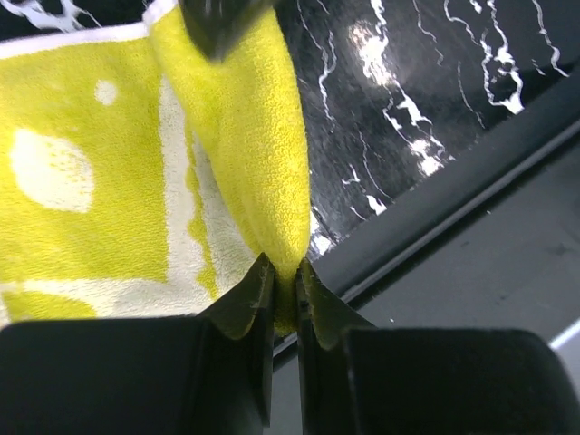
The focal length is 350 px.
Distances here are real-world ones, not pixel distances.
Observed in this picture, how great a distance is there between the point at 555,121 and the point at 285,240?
20.6 cm

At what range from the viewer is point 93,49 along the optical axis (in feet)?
0.507

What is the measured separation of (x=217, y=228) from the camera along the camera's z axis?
0.171 metres

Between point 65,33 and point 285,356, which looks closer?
point 65,33

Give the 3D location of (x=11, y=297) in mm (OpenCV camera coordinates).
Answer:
(-130, 36, 162)

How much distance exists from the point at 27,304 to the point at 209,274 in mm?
85

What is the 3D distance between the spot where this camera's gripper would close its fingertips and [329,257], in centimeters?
6.3

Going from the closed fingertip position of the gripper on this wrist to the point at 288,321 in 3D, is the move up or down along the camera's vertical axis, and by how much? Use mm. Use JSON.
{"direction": "down", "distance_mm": 18}

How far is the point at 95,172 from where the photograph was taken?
0.535ft

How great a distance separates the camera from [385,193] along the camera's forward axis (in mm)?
206

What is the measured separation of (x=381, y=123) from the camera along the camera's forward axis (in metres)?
0.197

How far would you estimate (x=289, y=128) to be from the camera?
134 millimetres

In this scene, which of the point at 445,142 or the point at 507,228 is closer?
the point at 445,142

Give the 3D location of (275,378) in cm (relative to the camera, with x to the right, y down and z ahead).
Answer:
(-1.0, 9.6, 21.5)

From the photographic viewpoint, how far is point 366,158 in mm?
199

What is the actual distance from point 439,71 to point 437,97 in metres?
0.014

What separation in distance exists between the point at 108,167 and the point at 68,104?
0.031 m

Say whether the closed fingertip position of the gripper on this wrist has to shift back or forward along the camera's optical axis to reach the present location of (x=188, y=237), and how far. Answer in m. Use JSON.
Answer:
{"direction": "forward", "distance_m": 0.022}

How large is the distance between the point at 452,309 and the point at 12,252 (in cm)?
24.8

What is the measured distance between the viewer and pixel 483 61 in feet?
0.662

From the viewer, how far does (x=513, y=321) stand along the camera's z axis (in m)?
0.242

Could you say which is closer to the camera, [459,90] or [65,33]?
[65,33]

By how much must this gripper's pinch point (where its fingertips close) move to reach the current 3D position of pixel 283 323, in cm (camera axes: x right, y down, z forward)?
(-0.1, 1.9, -1.7)

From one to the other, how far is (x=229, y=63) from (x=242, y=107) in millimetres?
19

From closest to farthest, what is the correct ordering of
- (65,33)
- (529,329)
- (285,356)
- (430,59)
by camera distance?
1. (65,33)
2. (430,59)
3. (285,356)
4. (529,329)

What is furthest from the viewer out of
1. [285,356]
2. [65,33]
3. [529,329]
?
[529,329]

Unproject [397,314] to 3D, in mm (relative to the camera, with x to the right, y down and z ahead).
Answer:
(67, 59, 223)
